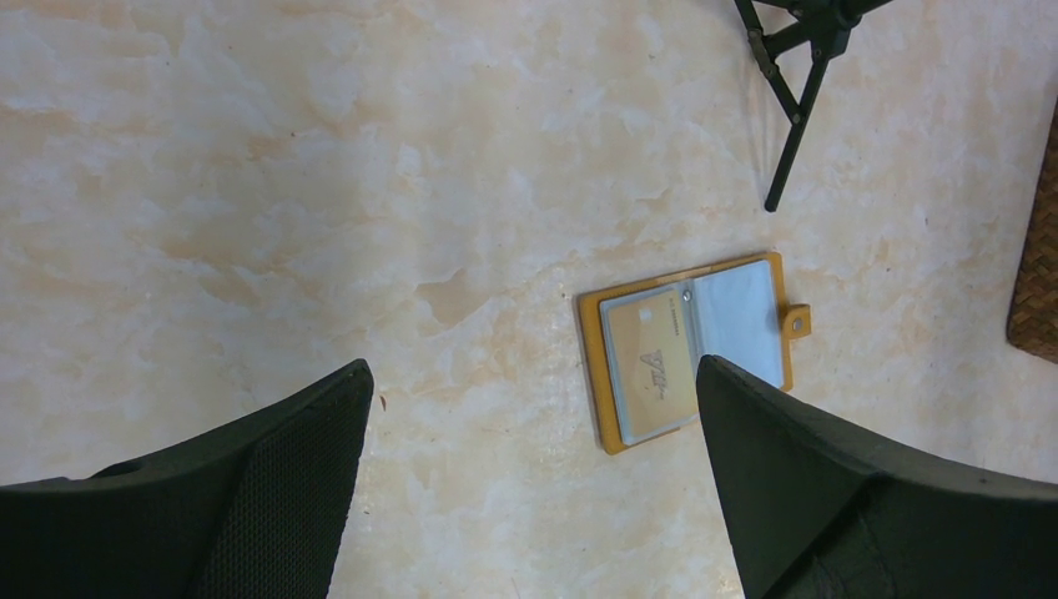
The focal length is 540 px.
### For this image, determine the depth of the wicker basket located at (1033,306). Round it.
Somewhere near 49cm.

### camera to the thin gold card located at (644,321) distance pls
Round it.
That's 34cm.

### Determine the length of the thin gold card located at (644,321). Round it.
My estimate is 9cm.

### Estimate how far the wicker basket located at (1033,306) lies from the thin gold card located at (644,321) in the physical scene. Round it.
Approximately 41cm.

